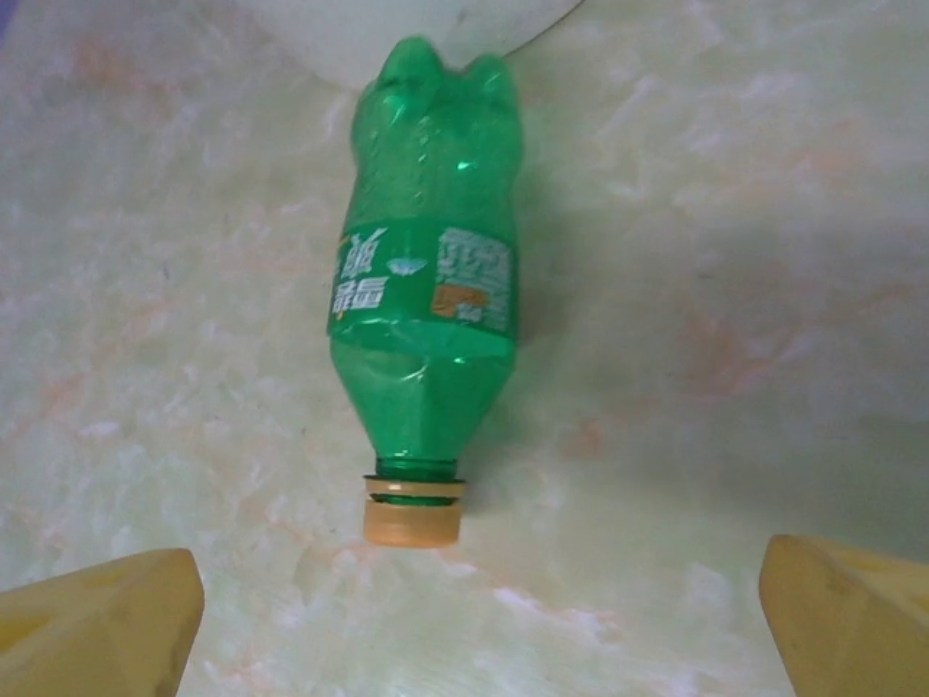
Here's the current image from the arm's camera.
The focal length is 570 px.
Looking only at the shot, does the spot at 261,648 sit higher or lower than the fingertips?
lower
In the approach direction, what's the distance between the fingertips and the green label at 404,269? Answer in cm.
8.9 centimetres
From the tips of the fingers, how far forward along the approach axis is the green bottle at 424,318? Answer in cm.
8.1 centimetres
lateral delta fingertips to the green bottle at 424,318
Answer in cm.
left: 1.4 centimetres
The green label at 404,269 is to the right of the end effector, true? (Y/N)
N
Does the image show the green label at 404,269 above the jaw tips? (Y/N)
Y
